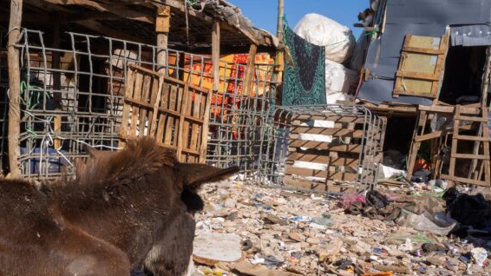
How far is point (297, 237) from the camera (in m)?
6.74
